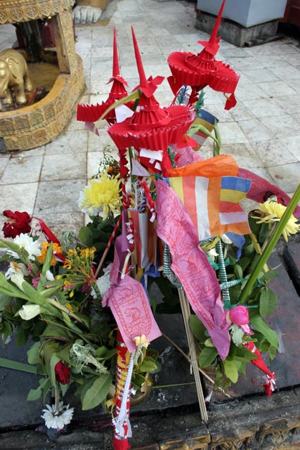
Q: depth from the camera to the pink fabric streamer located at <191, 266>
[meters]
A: Its depth is about 0.926 m.
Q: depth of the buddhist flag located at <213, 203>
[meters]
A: Its depth is about 0.897 m.
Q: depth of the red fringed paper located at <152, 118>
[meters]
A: Its depth is about 0.862 m.
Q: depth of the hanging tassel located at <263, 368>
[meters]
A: Its depth is about 1.139 m.
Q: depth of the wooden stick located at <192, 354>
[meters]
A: Its depth is about 1.093 m.
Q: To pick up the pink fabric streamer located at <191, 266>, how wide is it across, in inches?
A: About 2.6 in, judging by the image.
